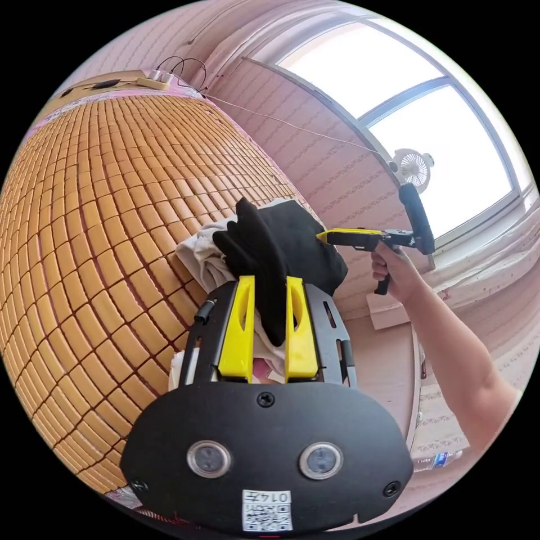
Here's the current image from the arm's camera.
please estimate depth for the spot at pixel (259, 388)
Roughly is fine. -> 49 mm
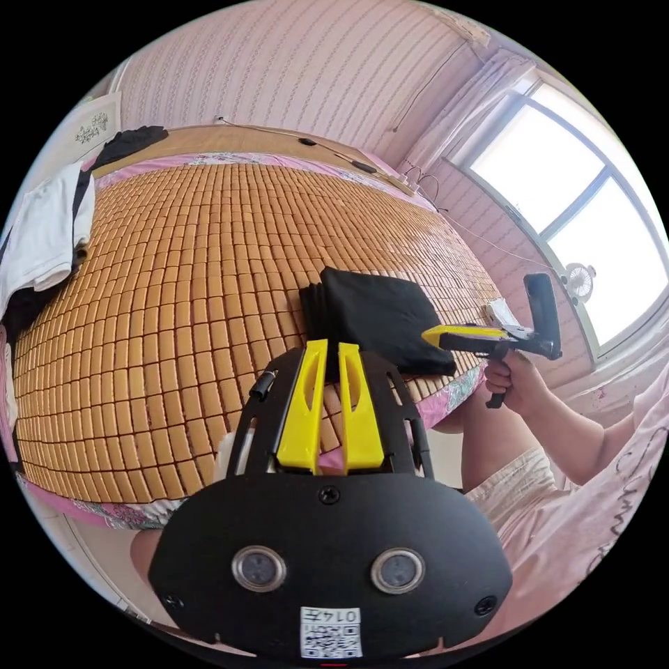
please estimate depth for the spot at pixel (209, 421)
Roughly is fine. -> 195 mm
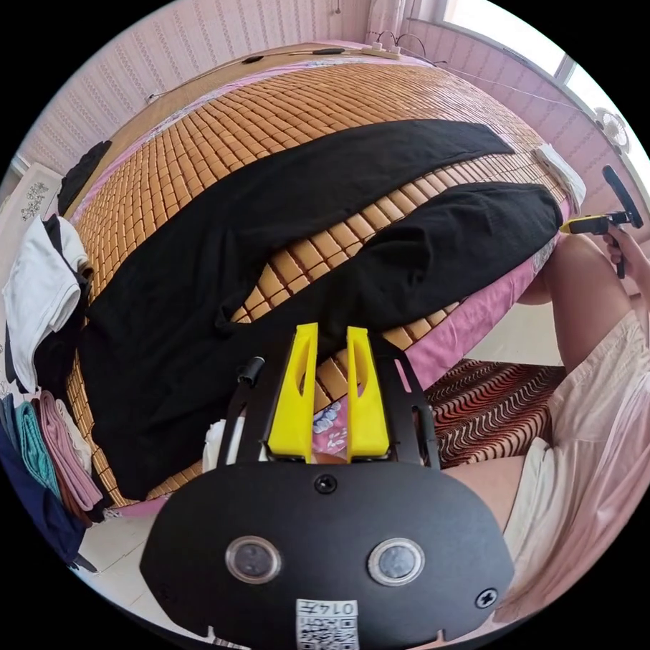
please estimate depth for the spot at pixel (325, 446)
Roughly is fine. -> 211 mm
